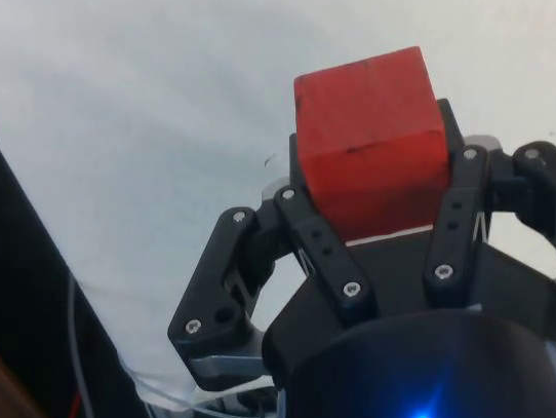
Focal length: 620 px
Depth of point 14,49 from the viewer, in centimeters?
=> 48.3 cm.
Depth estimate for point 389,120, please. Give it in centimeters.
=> 17.3 cm.
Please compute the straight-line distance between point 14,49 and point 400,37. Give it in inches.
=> 11.3 in.
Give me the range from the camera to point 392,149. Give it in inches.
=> 6.7 in.
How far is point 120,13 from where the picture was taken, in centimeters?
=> 45.4 cm.
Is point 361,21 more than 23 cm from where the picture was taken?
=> Yes.
